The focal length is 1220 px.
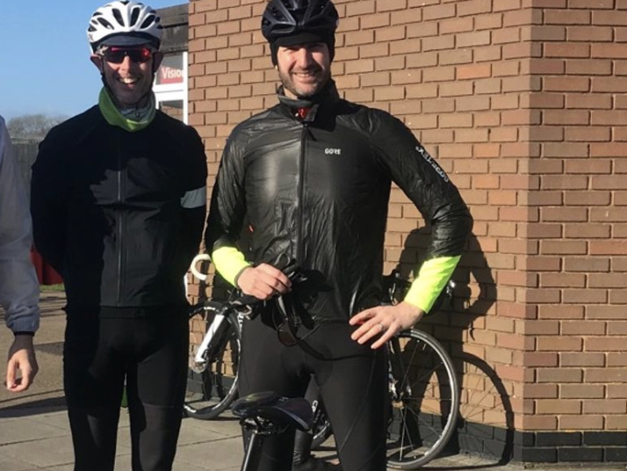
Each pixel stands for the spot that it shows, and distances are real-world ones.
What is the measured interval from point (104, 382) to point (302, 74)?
3.93 feet

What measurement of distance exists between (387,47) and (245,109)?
50.6 inches

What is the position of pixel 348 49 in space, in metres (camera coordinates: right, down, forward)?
(0.22, -1.19, 7.94)

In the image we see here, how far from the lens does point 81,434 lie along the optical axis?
4.01 m

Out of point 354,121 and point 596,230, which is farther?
point 596,230

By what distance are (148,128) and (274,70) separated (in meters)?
4.61

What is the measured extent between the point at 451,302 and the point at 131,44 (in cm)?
398

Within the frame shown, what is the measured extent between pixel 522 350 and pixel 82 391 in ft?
11.9

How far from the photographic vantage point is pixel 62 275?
4.08 meters

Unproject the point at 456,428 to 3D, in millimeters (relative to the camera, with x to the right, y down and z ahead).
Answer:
(832, 1136, 7304)

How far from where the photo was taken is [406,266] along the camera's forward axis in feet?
24.8

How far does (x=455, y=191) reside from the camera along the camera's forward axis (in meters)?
4.07

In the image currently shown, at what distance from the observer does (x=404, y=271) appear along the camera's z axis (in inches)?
296

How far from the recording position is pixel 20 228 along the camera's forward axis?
3.86 meters

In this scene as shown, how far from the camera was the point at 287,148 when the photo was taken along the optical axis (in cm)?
402

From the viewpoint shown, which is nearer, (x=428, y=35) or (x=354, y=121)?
(x=354, y=121)

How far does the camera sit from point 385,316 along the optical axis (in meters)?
3.82

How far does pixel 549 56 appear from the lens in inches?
276

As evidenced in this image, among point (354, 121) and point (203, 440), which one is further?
point (203, 440)

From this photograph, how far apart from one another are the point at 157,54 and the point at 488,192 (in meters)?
3.56

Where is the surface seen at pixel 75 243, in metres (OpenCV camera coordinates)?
(-0.79, 0.03, 3.99)
